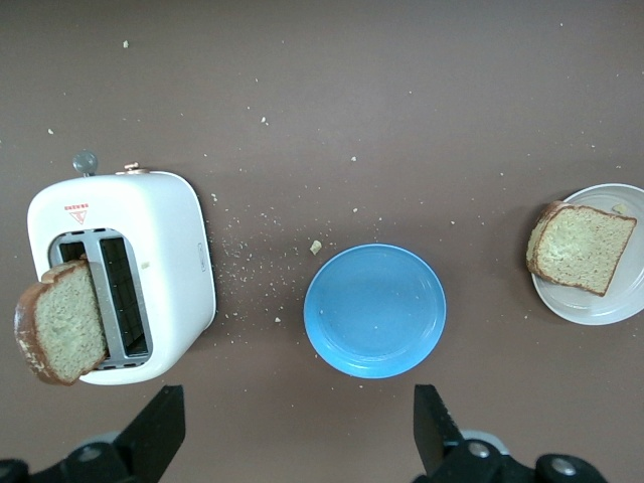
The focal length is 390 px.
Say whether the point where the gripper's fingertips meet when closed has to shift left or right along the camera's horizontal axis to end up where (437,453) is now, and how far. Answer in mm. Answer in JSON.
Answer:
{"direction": "right", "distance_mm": 44}

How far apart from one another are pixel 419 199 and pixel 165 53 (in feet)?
1.27

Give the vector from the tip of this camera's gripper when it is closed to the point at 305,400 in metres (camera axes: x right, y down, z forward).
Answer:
(-0.020, 0.175, 0.432)

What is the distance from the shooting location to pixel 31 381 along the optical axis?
593 mm

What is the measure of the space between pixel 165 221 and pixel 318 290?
226mm

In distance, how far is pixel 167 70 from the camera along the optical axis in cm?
50.7

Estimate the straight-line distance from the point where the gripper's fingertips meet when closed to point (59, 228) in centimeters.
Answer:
34.1

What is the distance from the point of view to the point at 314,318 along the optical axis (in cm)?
55.6

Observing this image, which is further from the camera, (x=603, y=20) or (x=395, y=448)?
(x=395, y=448)

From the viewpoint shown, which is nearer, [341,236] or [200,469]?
[341,236]

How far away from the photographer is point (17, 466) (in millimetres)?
97

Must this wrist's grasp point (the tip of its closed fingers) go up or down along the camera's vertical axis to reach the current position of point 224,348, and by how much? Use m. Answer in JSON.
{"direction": "down", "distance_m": 0.091}

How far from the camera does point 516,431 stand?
1.978 ft

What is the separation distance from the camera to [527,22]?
1.619 feet

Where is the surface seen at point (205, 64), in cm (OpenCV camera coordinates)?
(-15.6, -23.6, 50.5)

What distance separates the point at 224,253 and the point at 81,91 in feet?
0.93

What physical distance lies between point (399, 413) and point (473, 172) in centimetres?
37.5

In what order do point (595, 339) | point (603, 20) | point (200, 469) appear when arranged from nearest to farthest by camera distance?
point (603, 20) < point (595, 339) < point (200, 469)

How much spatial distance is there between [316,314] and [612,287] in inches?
16.72

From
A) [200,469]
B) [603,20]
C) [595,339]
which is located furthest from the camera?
[200,469]

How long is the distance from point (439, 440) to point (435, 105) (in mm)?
481

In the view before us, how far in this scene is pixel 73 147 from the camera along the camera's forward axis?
52.5 cm

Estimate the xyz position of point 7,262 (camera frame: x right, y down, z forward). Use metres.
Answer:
(-0.457, 0.023, 0.556)

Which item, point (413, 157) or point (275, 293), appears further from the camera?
point (275, 293)

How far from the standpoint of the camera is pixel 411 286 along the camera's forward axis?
549mm

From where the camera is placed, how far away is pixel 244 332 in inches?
22.66

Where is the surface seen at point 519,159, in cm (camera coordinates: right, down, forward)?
(26.4, -11.7, 52.6)
